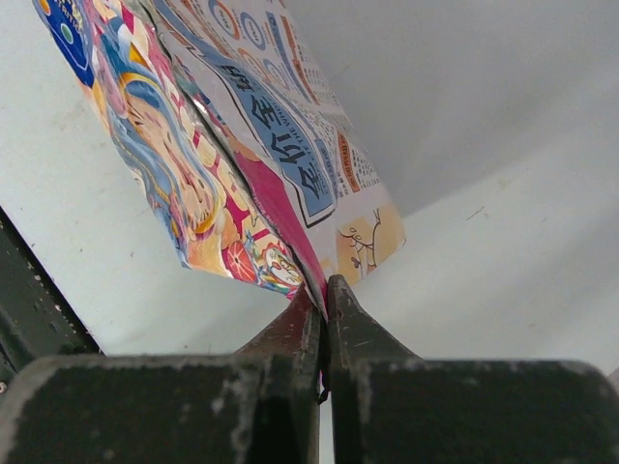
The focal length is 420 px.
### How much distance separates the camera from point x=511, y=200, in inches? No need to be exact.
around 18 inches

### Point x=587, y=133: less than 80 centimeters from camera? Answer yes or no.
yes

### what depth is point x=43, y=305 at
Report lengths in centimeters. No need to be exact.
around 39 centimeters

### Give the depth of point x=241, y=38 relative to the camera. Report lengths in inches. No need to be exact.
around 10 inches

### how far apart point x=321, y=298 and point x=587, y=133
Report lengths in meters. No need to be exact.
around 0.48 meters

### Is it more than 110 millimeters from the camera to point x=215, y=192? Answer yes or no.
yes

